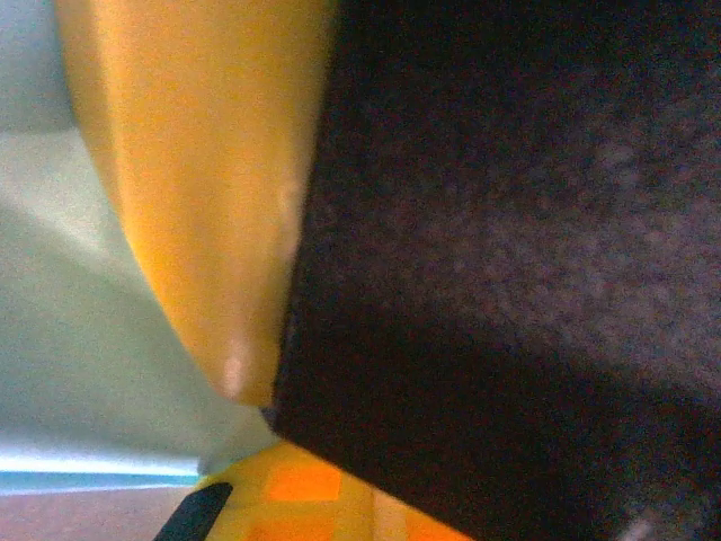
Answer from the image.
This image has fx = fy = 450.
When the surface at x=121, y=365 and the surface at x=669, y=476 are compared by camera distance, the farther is the surface at x=121, y=365.
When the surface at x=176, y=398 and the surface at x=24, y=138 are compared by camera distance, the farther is the surface at x=176, y=398.
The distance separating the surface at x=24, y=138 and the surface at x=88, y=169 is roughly 0.3 inches.
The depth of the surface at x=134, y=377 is 2.6 inches.
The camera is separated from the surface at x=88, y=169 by 2.0 inches.
